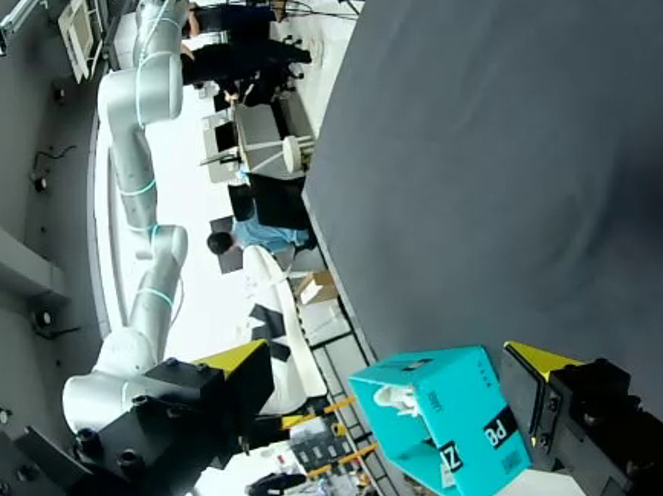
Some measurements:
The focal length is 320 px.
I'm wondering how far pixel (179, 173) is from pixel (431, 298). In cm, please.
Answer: 368.9 centimetres
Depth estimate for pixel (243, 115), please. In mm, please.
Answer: 3662 millimetres
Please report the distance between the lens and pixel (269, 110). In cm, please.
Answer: 380.6 centimetres
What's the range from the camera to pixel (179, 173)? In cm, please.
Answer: 352.1 centimetres
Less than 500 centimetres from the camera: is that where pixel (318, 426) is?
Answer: yes
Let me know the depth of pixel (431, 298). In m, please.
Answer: 0.611 metres
